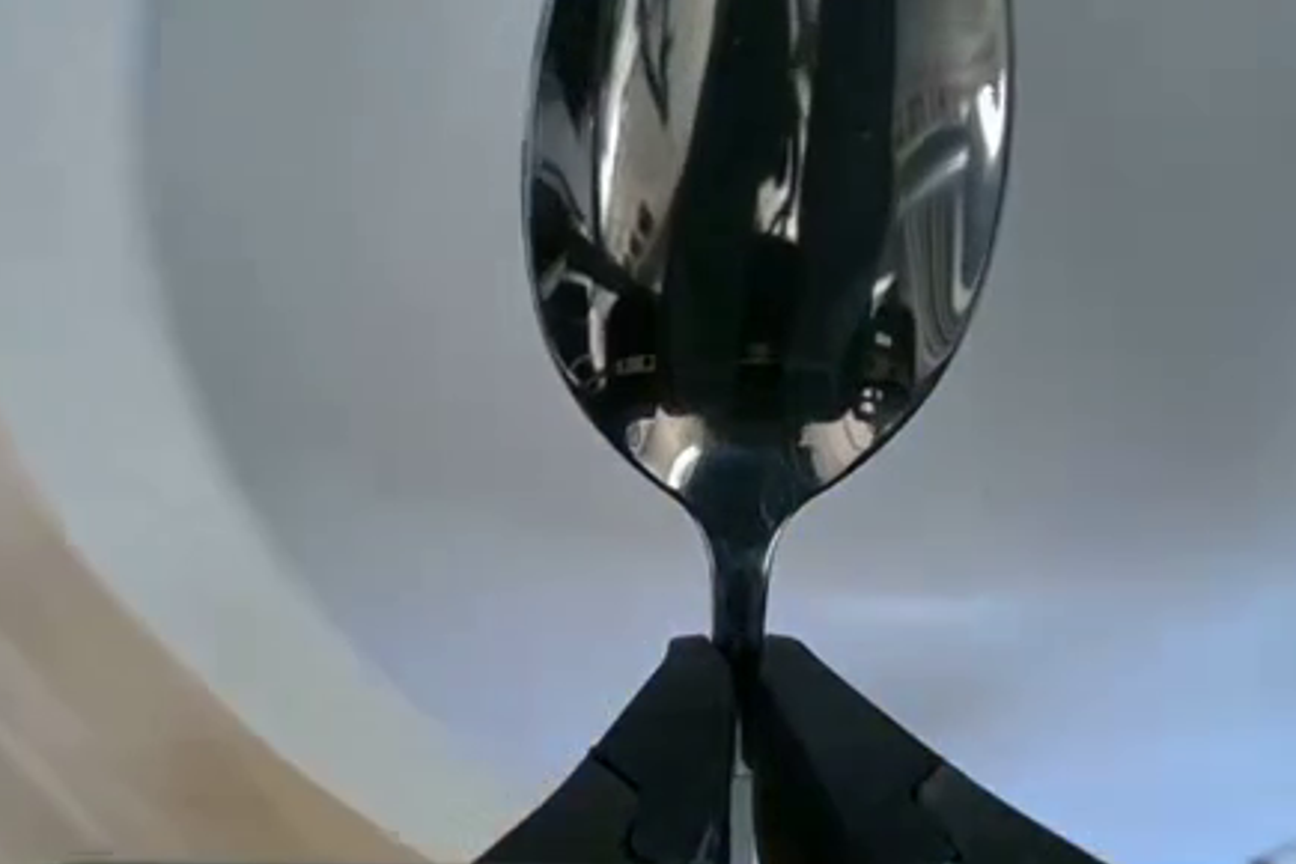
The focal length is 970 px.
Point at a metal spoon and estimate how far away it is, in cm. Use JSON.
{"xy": [767, 132], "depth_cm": 8.4}
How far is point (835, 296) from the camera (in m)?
0.090
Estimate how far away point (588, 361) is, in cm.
9.5
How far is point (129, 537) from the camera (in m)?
0.222
